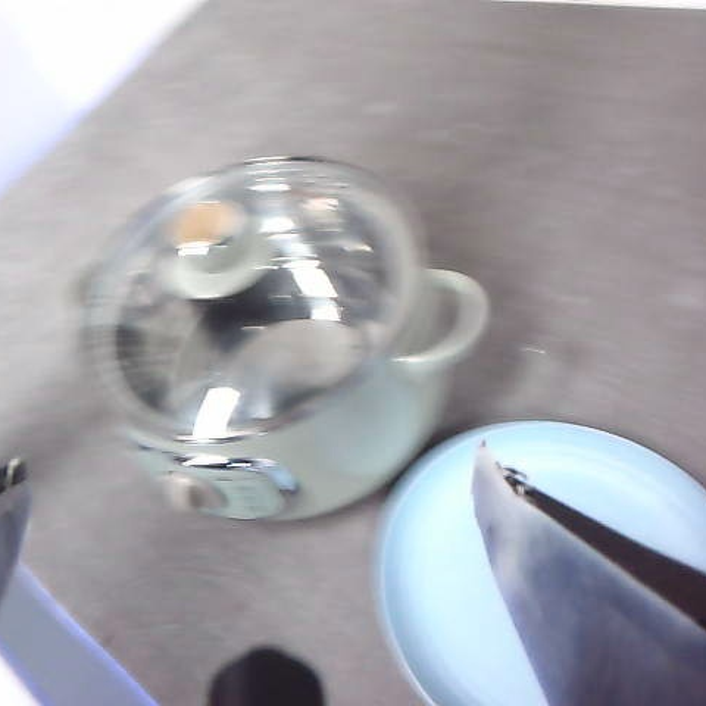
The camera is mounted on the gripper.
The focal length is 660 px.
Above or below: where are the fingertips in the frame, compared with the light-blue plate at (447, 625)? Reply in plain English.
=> In the frame, the fingertips are above the light-blue plate at (447, 625).
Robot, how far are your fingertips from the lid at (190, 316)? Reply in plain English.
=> Measured from the fingertips, the lid at (190, 316) is 39.7 cm away.
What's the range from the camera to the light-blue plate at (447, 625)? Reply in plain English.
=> From the viewpoint of this photo, the light-blue plate at (447, 625) is 5.7 cm away.
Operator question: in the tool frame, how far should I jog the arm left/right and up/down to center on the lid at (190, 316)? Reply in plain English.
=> To center the lid at (190, 316) on the tool axis, the gripper moves 5.1 cm to the left and 9.2 cm down.
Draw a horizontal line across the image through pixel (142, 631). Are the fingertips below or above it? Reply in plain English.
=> The fingertips appear above pixel (142, 631) in the image.
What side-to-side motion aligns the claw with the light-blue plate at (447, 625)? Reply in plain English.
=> Measured left/right from the fingertips, the light-blue plate at (447, 625) sits 1.6 cm to the right.
